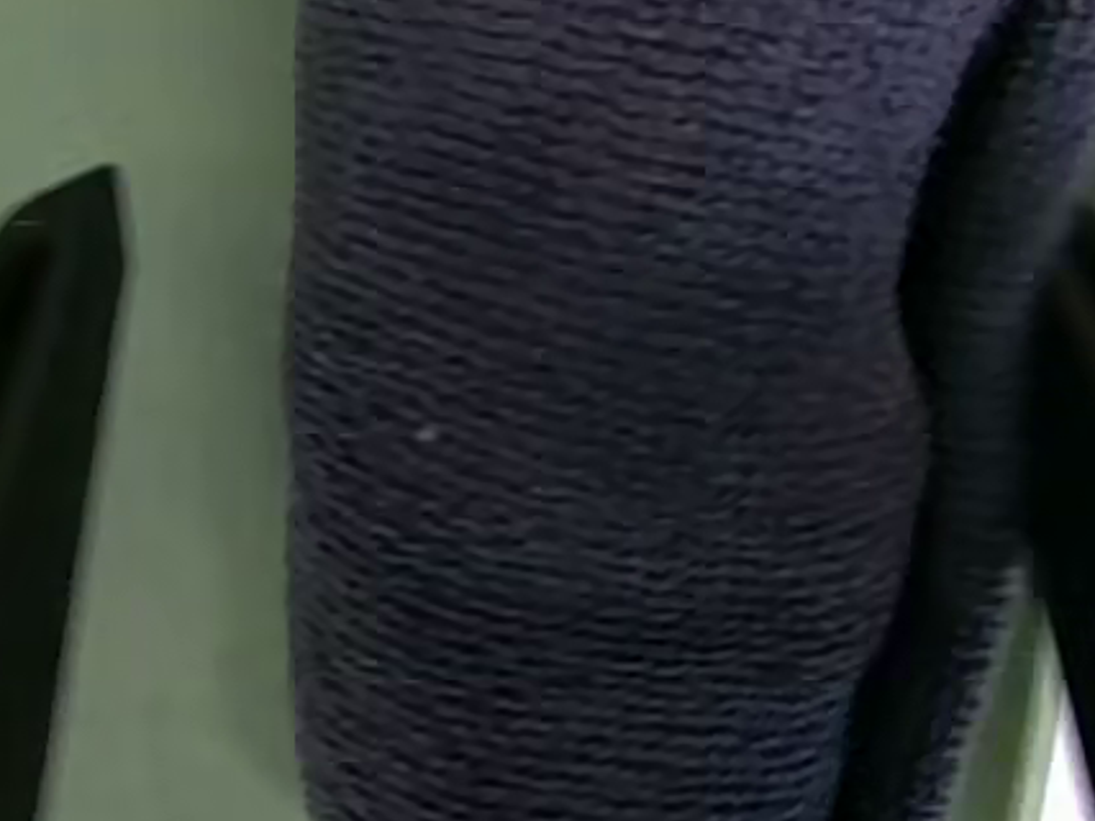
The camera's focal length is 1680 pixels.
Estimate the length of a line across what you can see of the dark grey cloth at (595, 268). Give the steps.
True size ≈ 5.3 cm
Opposite edges: (293, 261), (1039, 280)
Size in pixels = √((1039 − 293)² + (280 − 261)²) = 746 px
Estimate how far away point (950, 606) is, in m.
0.12
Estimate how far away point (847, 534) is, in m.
0.11
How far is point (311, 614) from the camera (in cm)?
12.9
